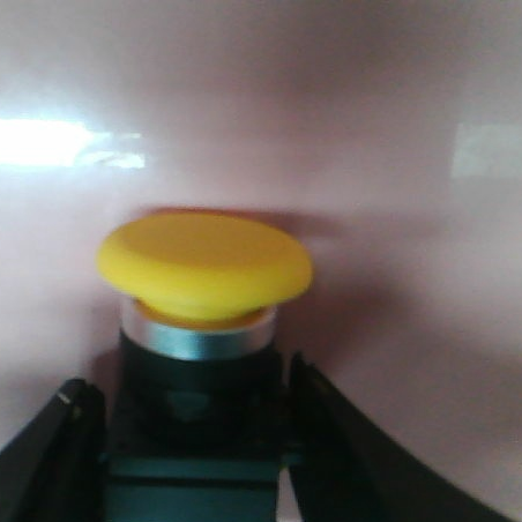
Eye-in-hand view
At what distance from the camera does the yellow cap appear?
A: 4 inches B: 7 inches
A

